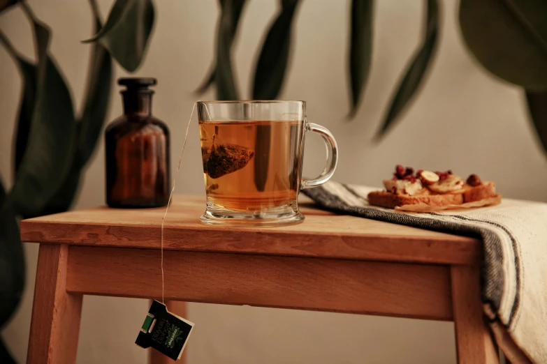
> Which lies at the greater depth: the amber glass bottle seen at column 137, row 150 or the clear glass cup seen at column 256, row 160?
the amber glass bottle
> Which is nearest the camera out of the slice of toast seen at column 433, row 192 and the tea bag tag seen at column 164, row 331?
the tea bag tag
> The amber glass bottle seen at column 137, row 150: how long?
4.9 inches
> width of the amber glass bottle seen at column 137, row 150?
2.3 inches
> Can you estimate how wide the tea bag tag seen at column 164, row 331 actually is?
1.3 inches
> Check whether the width of the clear glass cup seen at column 256, row 160 is under 2 inches. Reply YES or NO.
NO
> How far does the slice of toast seen at column 433, row 192 extend at its longest?
4.7 inches
